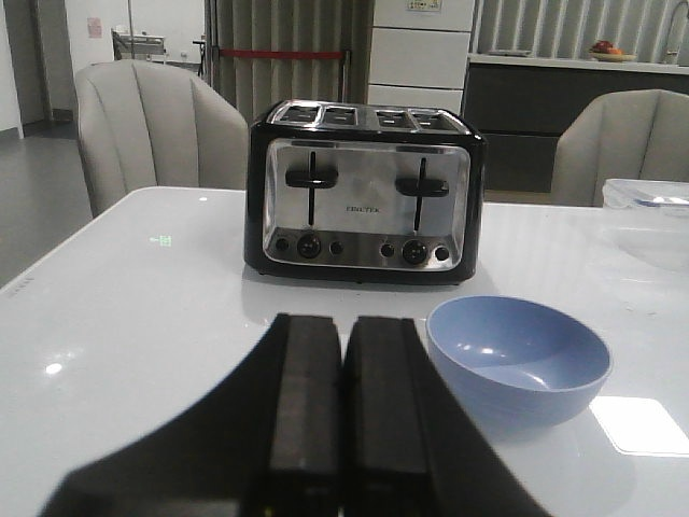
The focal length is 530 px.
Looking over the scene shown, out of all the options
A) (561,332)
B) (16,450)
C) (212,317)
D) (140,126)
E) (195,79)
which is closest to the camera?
(16,450)

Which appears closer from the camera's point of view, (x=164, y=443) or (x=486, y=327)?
(x=164, y=443)

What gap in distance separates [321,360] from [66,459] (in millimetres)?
321

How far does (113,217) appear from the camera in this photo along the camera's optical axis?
0.767 metres

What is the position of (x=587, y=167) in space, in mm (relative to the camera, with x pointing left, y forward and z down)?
(-744, 1634, -206)

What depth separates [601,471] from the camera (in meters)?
0.357

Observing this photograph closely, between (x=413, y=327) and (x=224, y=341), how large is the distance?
0.393 m

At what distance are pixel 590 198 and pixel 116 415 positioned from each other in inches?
63.11

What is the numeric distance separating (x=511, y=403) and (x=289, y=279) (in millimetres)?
312

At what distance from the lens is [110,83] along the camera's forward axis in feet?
4.614

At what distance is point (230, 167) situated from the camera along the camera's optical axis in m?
1.601

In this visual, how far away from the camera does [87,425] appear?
36.8cm

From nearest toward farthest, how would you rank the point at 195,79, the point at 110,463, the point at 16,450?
1. the point at 110,463
2. the point at 16,450
3. the point at 195,79

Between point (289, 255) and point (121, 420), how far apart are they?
24.6 centimetres

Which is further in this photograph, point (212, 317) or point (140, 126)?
point (140, 126)

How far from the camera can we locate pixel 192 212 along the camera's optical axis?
31.49 inches

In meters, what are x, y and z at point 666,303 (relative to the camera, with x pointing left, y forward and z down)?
(-0.364, 0.603, 0.078)

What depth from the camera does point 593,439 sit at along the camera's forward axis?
38.6 cm

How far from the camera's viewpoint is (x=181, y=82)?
1.556 meters

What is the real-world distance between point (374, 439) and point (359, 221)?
0.495 metres

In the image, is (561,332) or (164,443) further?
(561,332)

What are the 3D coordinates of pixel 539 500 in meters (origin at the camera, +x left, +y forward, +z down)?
(-0.121, 0.332, 0.166)

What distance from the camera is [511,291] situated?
0.610m
